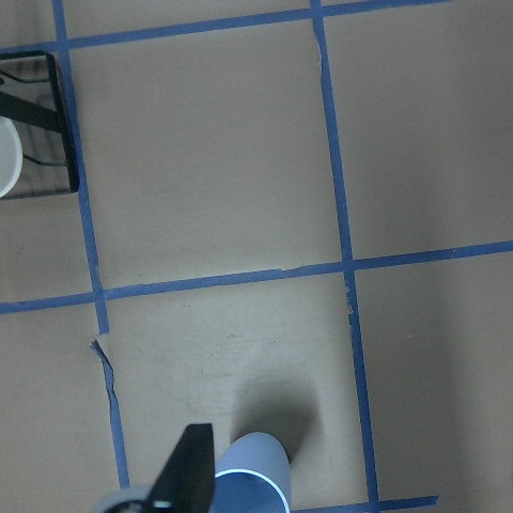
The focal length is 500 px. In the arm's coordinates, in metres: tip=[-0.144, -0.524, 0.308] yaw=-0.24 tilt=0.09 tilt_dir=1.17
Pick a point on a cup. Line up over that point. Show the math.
Cup: pixel (266, 455)
Spot straight below the gripper: (333, 311)
Gap right in the picture ≈ -0.061 m
Gap up in the picture ≈ -0.117 m
Picture right, in the arm's axes = (cos(yaw), sin(yaw)) = (cos(-0.24), sin(-0.24)) = (0.971, -0.238)
Picture up, in the arm's axes = (-sin(yaw), cos(yaw)) = (0.238, 0.971)
Move = gap right × picture right + gap up × picture up = -0.061 × (0.971, -0.238) + (-0.117) × (0.238, 0.971) = (-0.087, -0.099) m
Target = tip + move = (-0.144, -0.524) + (-0.087, -0.099) = (-0.231, -0.623) m
Distance to move = √((-0.087)² + (-0.099)²) = 0.132 m
Lined up to begin with (within 0.02 m)? 0.132 ≥ 0.02, so no
